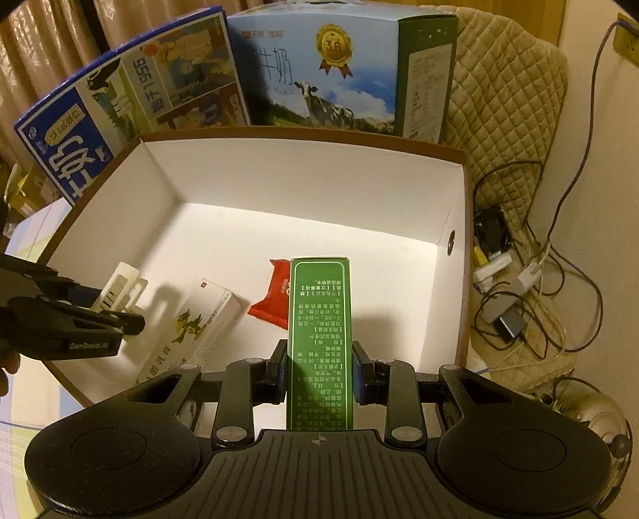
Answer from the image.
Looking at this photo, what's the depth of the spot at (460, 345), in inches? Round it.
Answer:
It's about 5 inches away.
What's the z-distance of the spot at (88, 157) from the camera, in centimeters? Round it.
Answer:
26 centimeters or so.
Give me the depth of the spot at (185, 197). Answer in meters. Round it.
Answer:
Approximately 0.36 meters.
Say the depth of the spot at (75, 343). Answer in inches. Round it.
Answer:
About 5 inches.
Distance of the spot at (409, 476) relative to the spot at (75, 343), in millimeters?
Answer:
182 millimeters or so.
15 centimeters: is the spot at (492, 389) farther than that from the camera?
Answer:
No
